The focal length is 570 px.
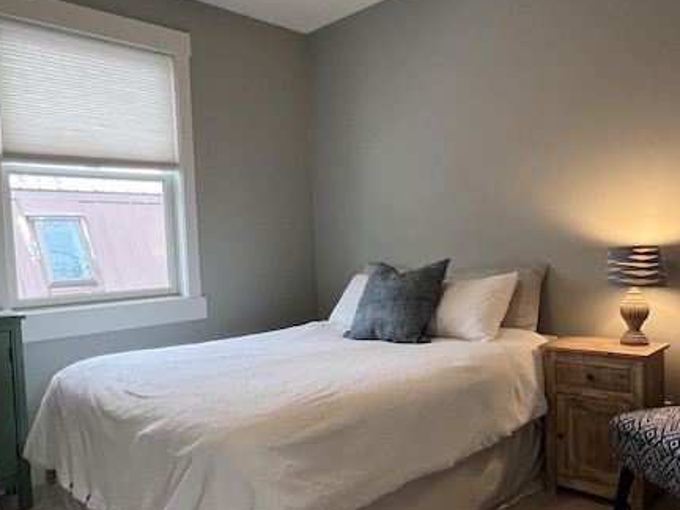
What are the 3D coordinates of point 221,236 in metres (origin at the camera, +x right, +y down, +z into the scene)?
(-0.78, -0.12, 3.75)

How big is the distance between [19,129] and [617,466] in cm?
330

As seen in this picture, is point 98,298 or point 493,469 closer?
point 493,469

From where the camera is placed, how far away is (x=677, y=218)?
2.58 meters

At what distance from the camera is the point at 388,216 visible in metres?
3.80

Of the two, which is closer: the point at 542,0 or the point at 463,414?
the point at 463,414

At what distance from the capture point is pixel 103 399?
2.07 metres

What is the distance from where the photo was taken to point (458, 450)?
2.12 m

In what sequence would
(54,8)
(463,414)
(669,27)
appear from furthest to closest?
(54,8) > (669,27) > (463,414)

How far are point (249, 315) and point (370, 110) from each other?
162 cm

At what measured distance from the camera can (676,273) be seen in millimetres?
2592

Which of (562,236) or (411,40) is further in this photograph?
(411,40)

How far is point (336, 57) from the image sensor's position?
13.3ft

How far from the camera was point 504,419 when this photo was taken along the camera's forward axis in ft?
7.67

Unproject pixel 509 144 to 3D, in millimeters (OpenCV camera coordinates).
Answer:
(958, -626, 3184)

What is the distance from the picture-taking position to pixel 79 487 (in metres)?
2.12

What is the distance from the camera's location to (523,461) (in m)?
2.58

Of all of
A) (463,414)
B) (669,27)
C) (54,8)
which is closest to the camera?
(463,414)

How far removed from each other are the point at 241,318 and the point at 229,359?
1336mm

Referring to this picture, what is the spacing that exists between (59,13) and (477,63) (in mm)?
2309

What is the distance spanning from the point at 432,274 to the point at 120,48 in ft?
7.29

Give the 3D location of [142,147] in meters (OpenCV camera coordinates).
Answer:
(-1.18, -0.64, 3.43)

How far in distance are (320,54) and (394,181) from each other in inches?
46.5
